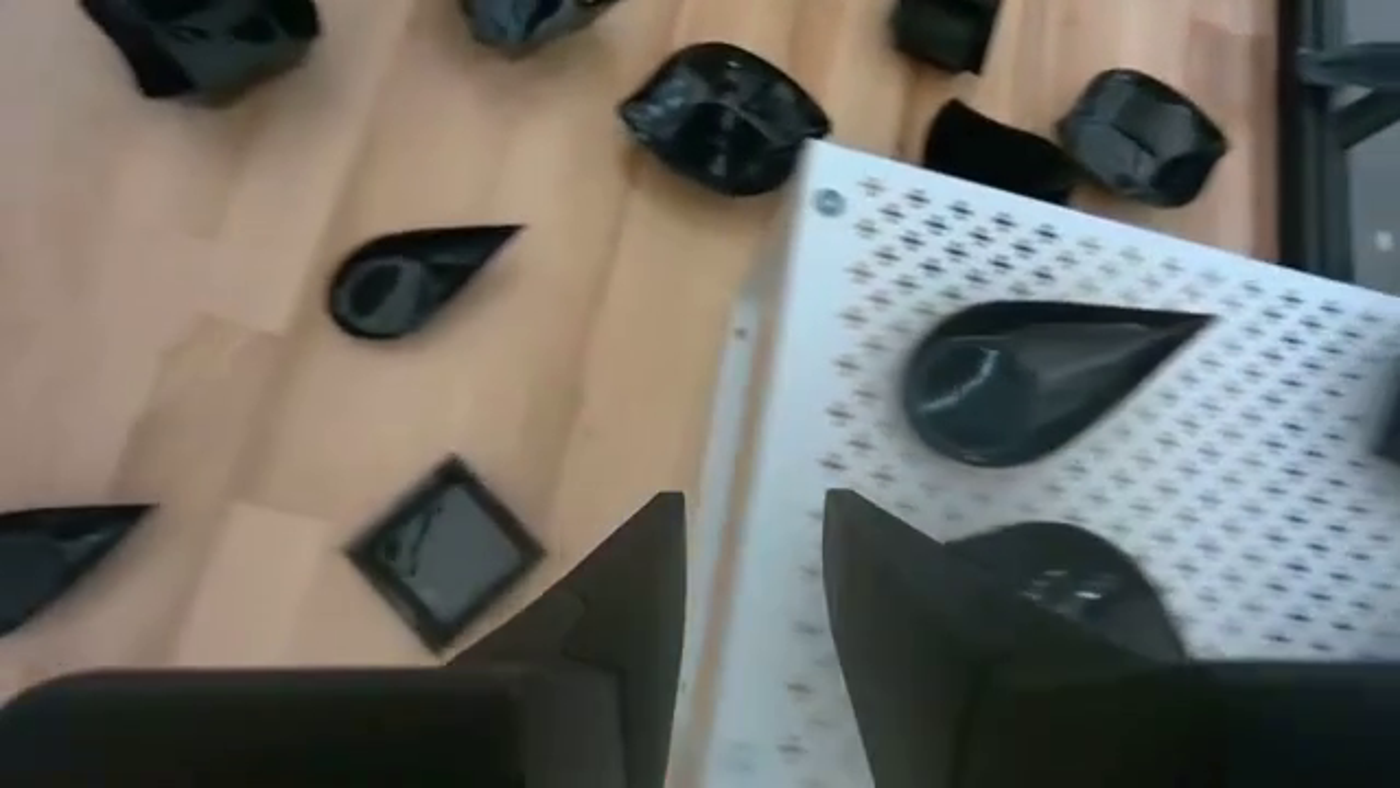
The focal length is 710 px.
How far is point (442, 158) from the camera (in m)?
0.361
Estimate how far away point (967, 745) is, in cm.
6.4
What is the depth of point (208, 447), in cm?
31.3
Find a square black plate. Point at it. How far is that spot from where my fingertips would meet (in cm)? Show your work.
Where the fingertips would meet: pixel (761, 520), depth ≈ 10.9 cm
Square black plate: pixel (445, 550), depth ≈ 31.1 cm
Forward = object depth - fingertip depth = 31.1 - 10.9 = 20.2 cm
Right of the fingertips ≈ -11.9 cm
Down from the fingertips ≈ 4.8 cm
Straight-line distance = √(forward² + right² + down²) = √(20.2² + (-11.9)² + 4.8²) = 23.9 cm
